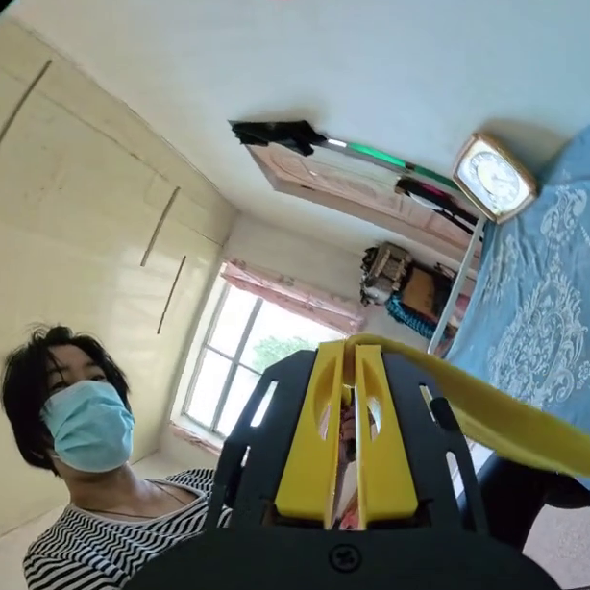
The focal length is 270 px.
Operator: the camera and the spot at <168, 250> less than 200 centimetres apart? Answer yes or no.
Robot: no
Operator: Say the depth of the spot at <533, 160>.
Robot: The camera is 113.8 centimetres from the spot at <533, 160>.
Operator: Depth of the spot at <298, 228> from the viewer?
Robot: Looks like 518.4 centimetres.
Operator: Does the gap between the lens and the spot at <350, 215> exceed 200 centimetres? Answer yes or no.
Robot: yes
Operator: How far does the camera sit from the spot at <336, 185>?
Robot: 321.2 centimetres.
